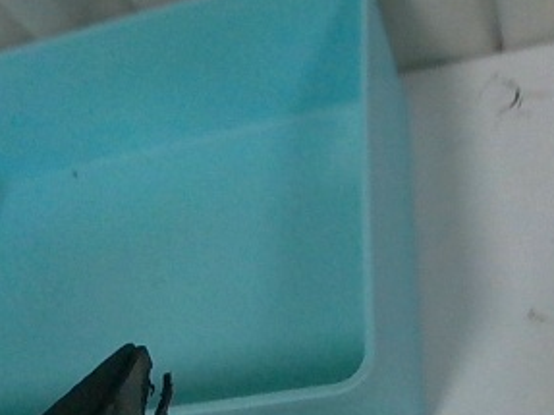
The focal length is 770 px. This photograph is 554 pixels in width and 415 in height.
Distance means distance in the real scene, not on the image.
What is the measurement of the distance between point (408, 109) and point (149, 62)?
0.16 m

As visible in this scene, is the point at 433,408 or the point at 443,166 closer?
the point at 433,408

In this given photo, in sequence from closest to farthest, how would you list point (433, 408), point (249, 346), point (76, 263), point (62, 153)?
point (433, 408) < point (249, 346) < point (76, 263) < point (62, 153)

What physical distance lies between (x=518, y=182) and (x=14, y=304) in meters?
0.31

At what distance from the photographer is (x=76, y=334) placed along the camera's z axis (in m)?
0.46

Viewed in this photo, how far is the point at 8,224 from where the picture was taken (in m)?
0.54

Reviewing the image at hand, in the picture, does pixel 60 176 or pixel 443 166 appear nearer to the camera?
pixel 443 166

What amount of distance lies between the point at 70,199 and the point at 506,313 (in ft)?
0.99

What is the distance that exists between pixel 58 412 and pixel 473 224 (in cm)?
33.7

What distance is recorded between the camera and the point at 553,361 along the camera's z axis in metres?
0.34

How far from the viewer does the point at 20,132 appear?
521mm

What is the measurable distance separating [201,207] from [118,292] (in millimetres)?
69

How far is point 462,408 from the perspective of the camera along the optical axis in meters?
0.35

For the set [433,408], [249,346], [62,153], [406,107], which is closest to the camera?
[433,408]

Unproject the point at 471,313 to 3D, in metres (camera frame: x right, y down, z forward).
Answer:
(0.096, 0.052, 0.373)

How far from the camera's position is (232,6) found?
16.63 inches

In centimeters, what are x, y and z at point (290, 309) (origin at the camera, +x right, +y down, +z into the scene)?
(0.8, 5.4, 41.1)

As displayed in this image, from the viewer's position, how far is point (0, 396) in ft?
1.50

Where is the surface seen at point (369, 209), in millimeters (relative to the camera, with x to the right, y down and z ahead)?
(37, 1, 304)

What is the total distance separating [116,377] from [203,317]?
1.115 feet

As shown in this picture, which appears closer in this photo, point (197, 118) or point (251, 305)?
point (251, 305)

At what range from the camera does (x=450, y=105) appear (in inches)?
17.70

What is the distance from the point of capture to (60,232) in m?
0.52
